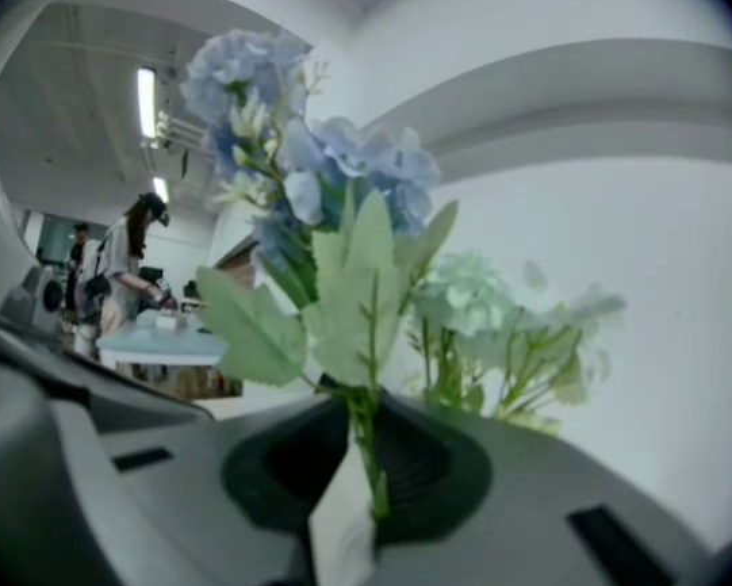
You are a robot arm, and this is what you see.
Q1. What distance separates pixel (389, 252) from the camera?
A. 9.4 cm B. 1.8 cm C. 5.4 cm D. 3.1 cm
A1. A

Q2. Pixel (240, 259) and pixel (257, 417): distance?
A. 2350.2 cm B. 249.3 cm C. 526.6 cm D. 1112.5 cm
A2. B

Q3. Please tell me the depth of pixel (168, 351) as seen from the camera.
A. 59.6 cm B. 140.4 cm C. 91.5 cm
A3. A

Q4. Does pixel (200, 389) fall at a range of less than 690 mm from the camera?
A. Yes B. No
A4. B

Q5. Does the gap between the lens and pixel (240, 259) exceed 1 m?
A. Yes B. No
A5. A

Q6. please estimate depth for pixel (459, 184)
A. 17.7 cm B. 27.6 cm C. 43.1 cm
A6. C

